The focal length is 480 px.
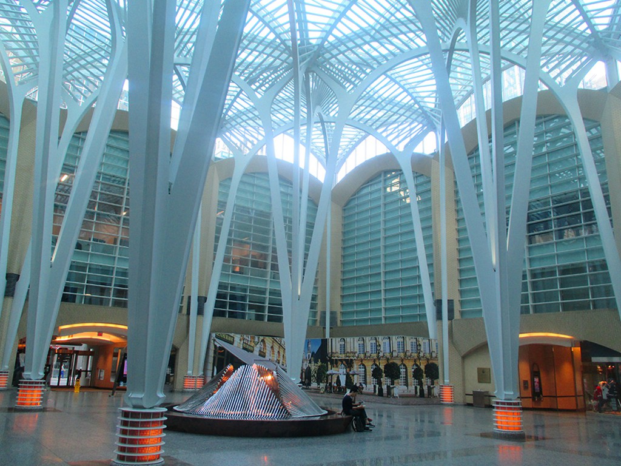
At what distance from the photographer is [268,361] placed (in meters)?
15.1

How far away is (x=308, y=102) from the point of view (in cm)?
2584

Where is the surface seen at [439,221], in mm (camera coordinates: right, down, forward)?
(9952, -862, 37125)

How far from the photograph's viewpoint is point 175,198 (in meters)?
7.95

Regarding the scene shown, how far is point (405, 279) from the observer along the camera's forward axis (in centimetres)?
4141

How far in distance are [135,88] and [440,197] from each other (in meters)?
30.9

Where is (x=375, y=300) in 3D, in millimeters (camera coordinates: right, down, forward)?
(5825, 6099, 43562)

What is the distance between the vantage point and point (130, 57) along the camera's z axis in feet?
26.3

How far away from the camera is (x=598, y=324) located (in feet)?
85.8

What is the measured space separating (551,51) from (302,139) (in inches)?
846

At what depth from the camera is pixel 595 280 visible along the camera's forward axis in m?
28.1

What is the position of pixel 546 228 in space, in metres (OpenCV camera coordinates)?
(15.27, -0.29, 31.22)

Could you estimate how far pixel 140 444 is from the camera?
7.46 meters

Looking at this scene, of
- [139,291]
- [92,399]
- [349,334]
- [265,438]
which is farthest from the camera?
[349,334]

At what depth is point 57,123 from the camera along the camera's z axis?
16.1m

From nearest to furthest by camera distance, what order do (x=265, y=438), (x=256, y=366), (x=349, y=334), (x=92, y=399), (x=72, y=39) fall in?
(x=265, y=438) < (x=256, y=366) < (x=92, y=399) < (x=72, y=39) < (x=349, y=334)

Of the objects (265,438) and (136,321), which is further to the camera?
(265,438)

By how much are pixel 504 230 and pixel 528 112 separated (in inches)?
157

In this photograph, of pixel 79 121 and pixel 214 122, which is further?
pixel 79 121

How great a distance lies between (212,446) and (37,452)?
323 centimetres

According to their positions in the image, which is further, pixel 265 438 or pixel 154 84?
pixel 265 438

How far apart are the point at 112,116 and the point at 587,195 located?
26.9 meters

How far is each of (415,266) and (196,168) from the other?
34751 millimetres
